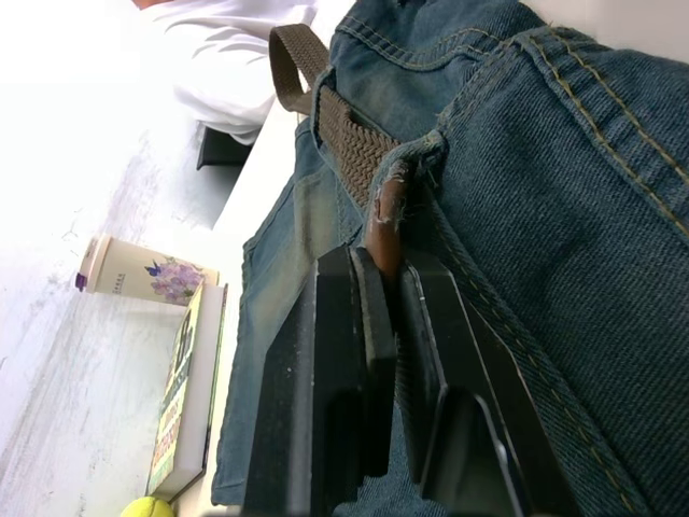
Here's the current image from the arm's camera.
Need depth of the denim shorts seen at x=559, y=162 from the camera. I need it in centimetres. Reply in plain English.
That's 9.3 centimetres.
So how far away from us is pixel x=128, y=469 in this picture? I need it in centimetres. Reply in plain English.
Roughly 54.0 centimetres from the viewpoint.
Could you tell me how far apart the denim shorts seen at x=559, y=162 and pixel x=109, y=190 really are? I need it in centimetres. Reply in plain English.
About 84.7 centimetres.
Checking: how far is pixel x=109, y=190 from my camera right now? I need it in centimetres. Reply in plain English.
77.8 centimetres from the camera.
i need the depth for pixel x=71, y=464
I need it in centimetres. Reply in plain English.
Around 51.7 centimetres.
